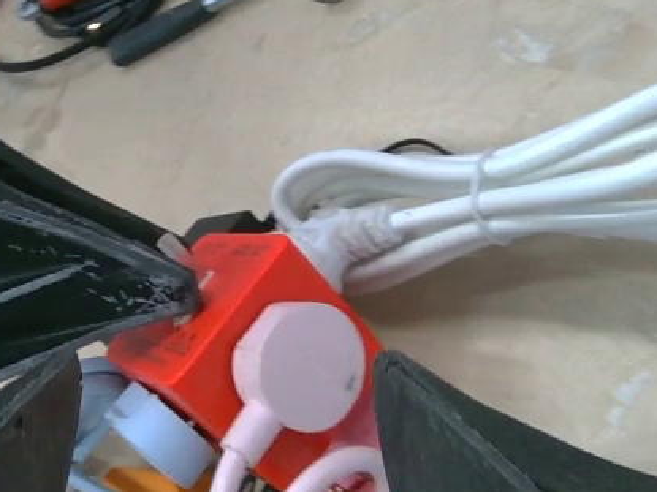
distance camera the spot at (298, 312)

Estimated at 19.7 centimetres.

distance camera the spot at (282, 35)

Estimated at 34.8 centimetres.

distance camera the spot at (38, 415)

Estimated at 10.7 centimetres.

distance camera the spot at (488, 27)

Estimated at 28.5 centimetres.

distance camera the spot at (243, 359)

Estimated at 19.4 centimetres.

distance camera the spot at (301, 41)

Estimated at 33.9 centimetres.

